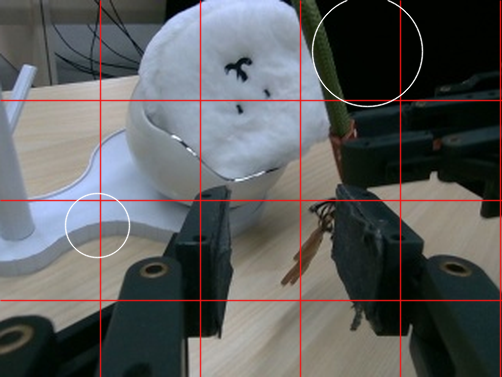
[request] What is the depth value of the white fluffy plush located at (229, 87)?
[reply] 24.7 cm.
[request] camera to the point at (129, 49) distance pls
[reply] 208.7 cm.
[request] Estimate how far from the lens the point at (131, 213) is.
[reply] 26.7 cm.
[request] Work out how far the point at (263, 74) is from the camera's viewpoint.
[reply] 25.8 cm.
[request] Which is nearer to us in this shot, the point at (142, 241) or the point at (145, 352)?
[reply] The point at (145, 352).
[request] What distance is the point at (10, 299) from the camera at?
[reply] 20.9 cm.
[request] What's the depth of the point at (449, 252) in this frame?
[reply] 34.8 cm.
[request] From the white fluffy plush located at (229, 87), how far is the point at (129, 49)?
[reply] 212.6 cm.
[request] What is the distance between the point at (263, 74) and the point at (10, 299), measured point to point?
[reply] 22.6 cm.
